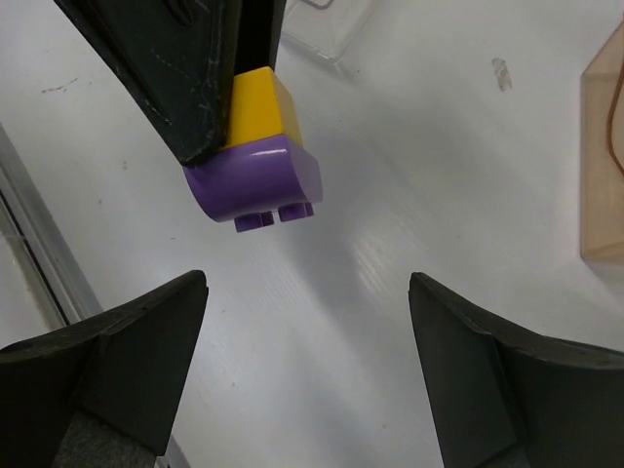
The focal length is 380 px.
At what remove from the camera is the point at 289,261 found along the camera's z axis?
30.6 cm

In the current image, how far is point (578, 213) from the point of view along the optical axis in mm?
279

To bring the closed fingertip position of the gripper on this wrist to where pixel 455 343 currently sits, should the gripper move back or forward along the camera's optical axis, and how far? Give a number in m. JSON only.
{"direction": "back", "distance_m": 0.052}

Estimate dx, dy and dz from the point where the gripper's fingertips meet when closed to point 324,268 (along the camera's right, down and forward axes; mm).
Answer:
(9, 10, 151)

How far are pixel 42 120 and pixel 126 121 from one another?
95 mm

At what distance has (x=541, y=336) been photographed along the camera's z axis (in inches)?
3.30

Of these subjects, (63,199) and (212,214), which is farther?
(63,199)

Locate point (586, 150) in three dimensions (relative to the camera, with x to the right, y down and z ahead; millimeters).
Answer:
(201, -61, 286)

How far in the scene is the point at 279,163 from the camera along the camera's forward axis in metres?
0.11

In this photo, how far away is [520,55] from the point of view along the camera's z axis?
1.027ft

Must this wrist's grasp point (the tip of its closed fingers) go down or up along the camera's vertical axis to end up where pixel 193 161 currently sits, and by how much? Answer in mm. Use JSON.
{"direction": "up", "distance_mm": 39}

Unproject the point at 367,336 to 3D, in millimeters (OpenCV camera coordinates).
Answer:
(34, 78, 284)

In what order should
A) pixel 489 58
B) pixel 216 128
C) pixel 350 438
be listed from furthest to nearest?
pixel 489 58 → pixel 350 438 → pixel 216 128

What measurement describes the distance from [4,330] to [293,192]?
0.35m

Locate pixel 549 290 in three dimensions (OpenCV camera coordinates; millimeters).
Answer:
(163, 42, 271)

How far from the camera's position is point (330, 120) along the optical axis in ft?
1.07

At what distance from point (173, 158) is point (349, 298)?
201 mm

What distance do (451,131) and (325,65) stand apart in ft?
0.41

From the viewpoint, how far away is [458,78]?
0.32 m

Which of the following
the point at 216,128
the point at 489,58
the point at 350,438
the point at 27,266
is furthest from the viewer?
the point at 27,266

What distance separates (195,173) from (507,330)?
91 mm

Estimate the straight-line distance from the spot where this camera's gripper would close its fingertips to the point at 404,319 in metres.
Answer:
0.16

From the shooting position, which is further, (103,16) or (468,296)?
(468,296)

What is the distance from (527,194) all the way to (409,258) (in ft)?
0.33

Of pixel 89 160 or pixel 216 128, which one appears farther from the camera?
pixel 89 160

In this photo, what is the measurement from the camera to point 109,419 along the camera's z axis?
0.08 metres

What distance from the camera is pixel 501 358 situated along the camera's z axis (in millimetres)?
73
